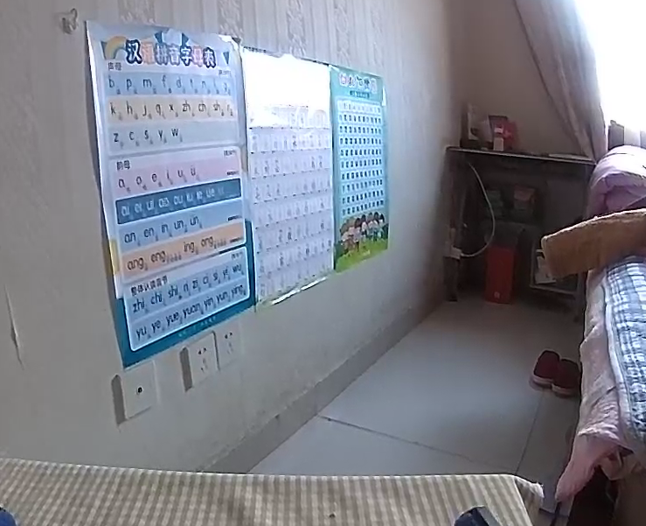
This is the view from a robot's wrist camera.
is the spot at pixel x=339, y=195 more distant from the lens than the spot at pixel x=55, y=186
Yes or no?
yes

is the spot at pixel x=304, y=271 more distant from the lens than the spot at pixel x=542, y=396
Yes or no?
no

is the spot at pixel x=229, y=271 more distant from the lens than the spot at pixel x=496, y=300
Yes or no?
no

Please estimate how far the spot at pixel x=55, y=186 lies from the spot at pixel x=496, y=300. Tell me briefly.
Around 2.22 m.

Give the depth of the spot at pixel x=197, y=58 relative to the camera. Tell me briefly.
Estimated at 0.96 m.

